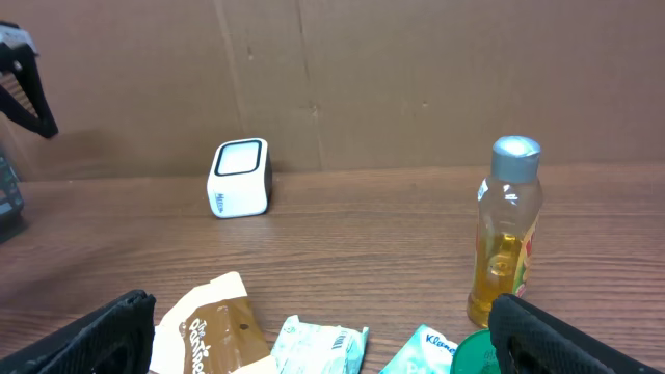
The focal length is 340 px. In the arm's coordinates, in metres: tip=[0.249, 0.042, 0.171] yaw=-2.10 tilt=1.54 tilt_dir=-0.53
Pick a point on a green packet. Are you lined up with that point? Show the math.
Green packet: at (315, 349)
Going straight down, the gripper lands: below the picture
Error right in the picture ≈ -0.031 m
Error up in the picture ≈ 0.115 m
Picture right, in the arm's axes = (cos(yaw), sin(yaw)) = (cos(-2.10), sin(-2.10)) = (-0.505, -0.863)
Picture up, in the arm's axes = (-sin(yaw), cos(yaw)) = (0.863, -0.505)
Move = error right × picture right + error up × picture up = -0.031 × (-0.505, -0.863) + 0.115 × (0.863, -0.505) = (0.115, -0.031) m
Target = tip + move = (0.249, 0.042) + (0.115, -0.031) = (0.364, 0.011) m
Length of the move = √(0.115² + (-0.031)²) = 0.119 m
Lined up (within 0.02 m)? 0.119 ≥ 0.02, so no
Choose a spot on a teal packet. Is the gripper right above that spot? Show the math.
Teal packet: at (423, 357)
Going straight down, the gripper lands: below the picture
Error right in the picture ≈ 0.050 m
Error up in the picture ≈ 0.095 m
Picture right, in the arm's axes = (cos(yaw), sin(yaw)) = (cos(-2.10), sin(-2.10)) = (-0.505, -0.863)
Picture up, in the arm's axes = (-sin(yaw), cos(yaw)) = (0.863, -0.505)
Move = error right × picture right + error up × picture up = 0.050 × (-0.505, -0.863) + 0.095 × (0.863, -0.505) = (0.057, -0.091) m
Target = tip + move = (0.249, 0.042) + (0.057, -0.091) = (0.306, -0.049) m
Length of the move = √(0.057² + (-0.091)²) = 0.107 m
Lined up (within 0.02 m)? 0.107 ≥ 0.02, so no
